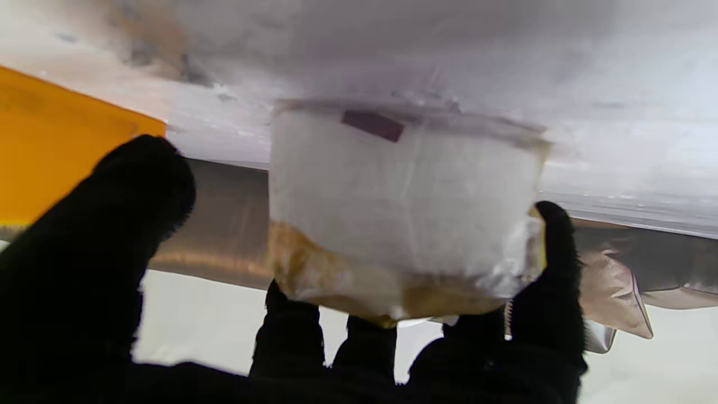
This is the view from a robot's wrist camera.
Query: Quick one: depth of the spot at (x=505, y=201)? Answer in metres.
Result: 0.083 metres
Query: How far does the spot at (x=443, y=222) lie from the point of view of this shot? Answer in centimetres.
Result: 8.1 centimetres
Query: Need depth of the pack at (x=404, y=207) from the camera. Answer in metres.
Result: 0.082 metres
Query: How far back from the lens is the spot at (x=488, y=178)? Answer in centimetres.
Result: 8.3 centimetres
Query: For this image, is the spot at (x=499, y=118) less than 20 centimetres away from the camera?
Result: Yes
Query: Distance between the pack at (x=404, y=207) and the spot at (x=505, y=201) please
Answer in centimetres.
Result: 2.8 centimetres
